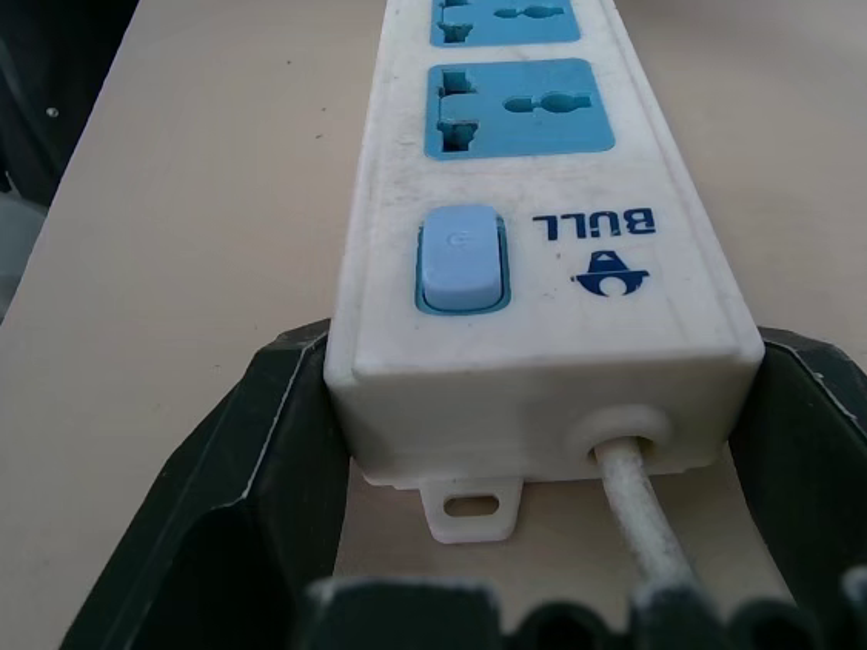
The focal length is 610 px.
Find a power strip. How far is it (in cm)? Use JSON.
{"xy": [539, 307], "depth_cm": 7.8}
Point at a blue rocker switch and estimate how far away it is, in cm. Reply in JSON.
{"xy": [459, 234], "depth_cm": 8.3}
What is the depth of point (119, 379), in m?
0.117
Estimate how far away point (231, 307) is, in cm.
12.9
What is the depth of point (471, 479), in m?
0.090
